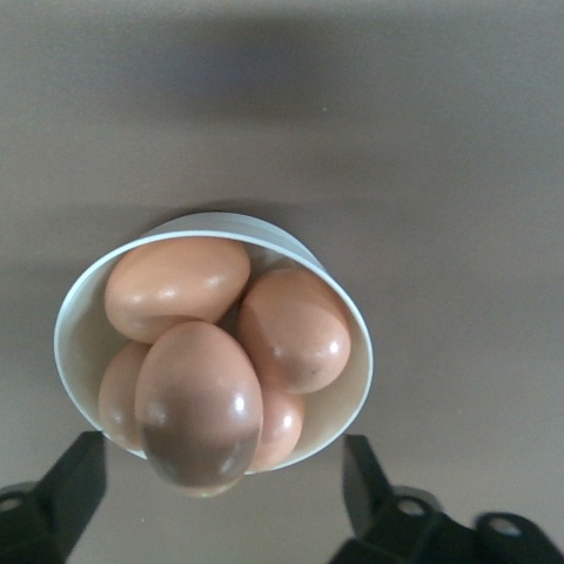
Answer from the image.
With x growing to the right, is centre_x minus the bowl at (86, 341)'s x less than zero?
no
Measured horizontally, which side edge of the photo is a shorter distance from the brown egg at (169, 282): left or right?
left
